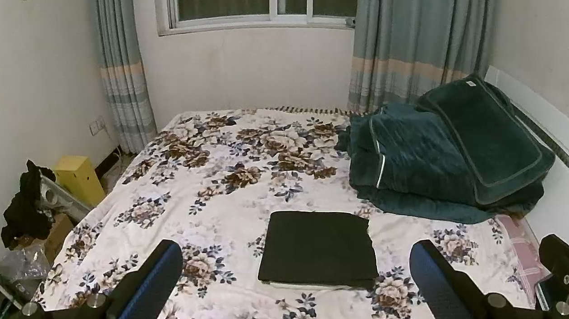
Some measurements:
Question: Estimate the camera's range to the dark garment at <309, 246>.
[A] 19 inches
[B] 50 inches
[C] 31 inches
[D] 12 inches
Answer: C

Question: Judging by the image, how wide do you think the dark garment at <309, 246> is?
[A] 13 inches
[B] 6 inches
[C] 3 inches
[D] 26 inches
Answer: A

